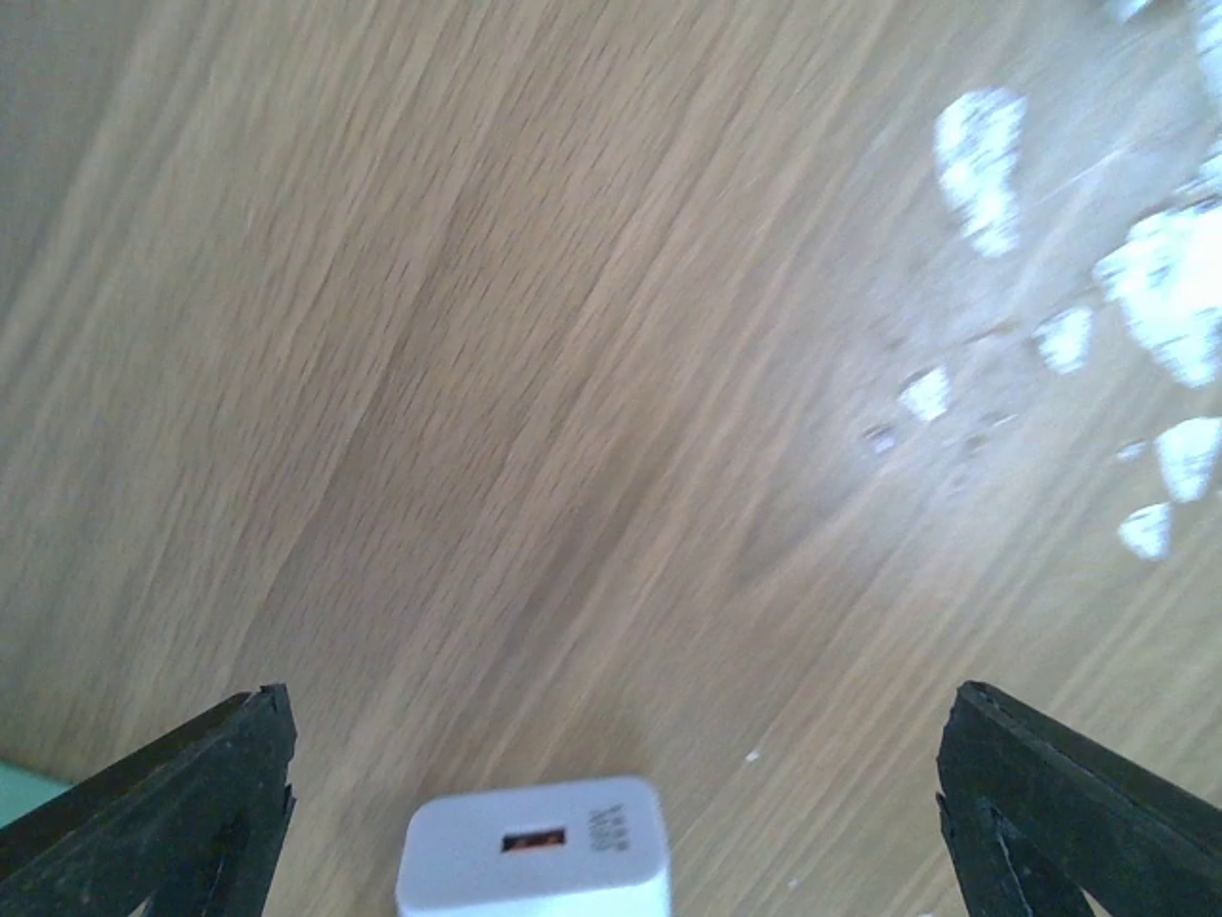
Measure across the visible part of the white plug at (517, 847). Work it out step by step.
Actual span ≈ 5.1 cm
Edges: (405, 847), (667, 847)
Span in the image = 667 - 405 = 262 px
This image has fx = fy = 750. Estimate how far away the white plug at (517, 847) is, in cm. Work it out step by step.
Depth = focal length * actual span / span in the image = 750 * 5.1 / 262 = 14.6 cm
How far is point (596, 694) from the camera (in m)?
0.152
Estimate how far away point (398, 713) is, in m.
0.150
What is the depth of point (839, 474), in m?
0.142
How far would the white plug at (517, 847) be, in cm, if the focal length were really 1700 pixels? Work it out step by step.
Depth = focal length * actual span / span in the image = 1700 * 5.1 / 262 = 33.1 cm
